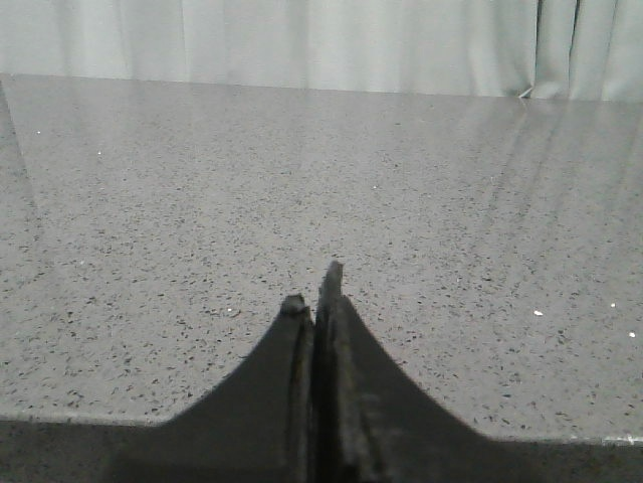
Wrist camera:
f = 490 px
The camera sees the spot at pixel <348, 321> at a depth of 10.2 centimeters.
Going straight from the spot at pixel <453, 351> to the spot at pixel <348, 321> covers 14.5 centimeters.
Seen from the camera, the spot at pixel <592, 400> lies at a depth of 20.6 centimeters.
The spot at pixel <508, 425> has a depth from the camera of 19.3 centimeters.
Along the camera's viewing axis, the spot at pixel <453, 351> is 23.0 centimeters out.
